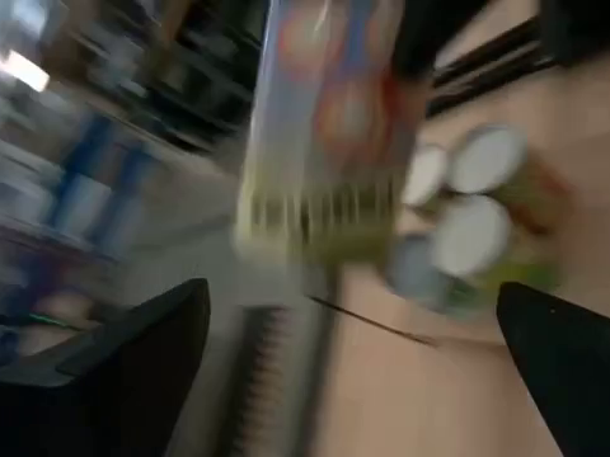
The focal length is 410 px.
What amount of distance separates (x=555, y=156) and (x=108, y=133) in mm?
4999

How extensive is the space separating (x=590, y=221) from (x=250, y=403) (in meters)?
1.966

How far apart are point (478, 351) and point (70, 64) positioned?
4.616 meters

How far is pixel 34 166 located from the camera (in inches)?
174.29

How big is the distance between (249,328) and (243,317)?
0.123 metres

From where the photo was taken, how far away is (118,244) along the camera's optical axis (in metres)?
4.786

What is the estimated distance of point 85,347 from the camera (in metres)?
0.069

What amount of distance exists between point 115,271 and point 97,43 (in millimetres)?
2364

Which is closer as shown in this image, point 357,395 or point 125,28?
point 357,395

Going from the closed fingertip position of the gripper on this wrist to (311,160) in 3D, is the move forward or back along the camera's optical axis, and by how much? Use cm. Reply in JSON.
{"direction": "forward", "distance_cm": 4.9}

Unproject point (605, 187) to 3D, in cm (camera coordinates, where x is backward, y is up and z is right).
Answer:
(-35.3, 3.7, 27.0)

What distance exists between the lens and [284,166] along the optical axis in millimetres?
160

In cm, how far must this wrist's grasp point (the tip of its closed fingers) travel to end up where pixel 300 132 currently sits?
7.9

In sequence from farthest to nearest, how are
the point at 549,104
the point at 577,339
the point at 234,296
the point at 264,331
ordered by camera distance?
1. the point at 234,296
2. the point at 264,331
3. the point at 549,104
4. the point at 577,339

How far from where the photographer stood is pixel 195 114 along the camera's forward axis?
4178mm

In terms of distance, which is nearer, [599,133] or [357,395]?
[599,133]

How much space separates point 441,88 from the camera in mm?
646

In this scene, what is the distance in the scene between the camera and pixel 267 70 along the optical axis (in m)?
0.170

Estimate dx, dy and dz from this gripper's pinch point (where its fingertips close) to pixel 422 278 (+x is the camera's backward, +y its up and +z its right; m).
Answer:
(-0.263, -0.026, 0.092)

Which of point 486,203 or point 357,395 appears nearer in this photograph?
point 486,203

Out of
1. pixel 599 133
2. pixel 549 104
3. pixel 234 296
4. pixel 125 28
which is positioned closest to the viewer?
pixel 599 133

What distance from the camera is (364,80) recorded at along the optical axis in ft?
0.520

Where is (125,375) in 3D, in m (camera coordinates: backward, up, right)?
(-0.069, -0.024, -0.030)

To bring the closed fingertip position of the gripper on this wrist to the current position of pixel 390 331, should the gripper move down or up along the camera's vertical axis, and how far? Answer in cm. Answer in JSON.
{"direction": "down", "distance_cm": 11.6}

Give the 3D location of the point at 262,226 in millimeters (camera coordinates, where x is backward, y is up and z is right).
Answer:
(-160, 1, -16)

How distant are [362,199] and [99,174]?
5.109 meters

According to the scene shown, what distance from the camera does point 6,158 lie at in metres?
4.332
